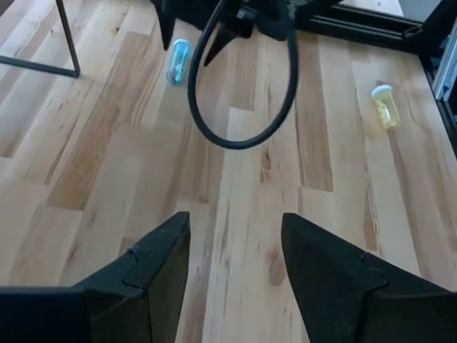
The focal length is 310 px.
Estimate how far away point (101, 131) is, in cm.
35.3
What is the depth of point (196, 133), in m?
0.37
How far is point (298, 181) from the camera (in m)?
0.36
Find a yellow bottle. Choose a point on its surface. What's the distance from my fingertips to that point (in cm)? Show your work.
Where the fingertips would meet: at (241, 227), depth ≈ 11.0 cm
Yellow bottle: at (381, 93), depth ≈ 43.5 cm
Forward = object depth - fingertip depth = 43.5 - 11.0 = 32.5 cm
Right of the fingertips ≈ 22.8 cm
Down from the fingertips ≈ -13.3 cm
Distance = √(forward² + right² + down²) = √(32.5² + 22.8² + (-13.3)²) = 41.9 cm
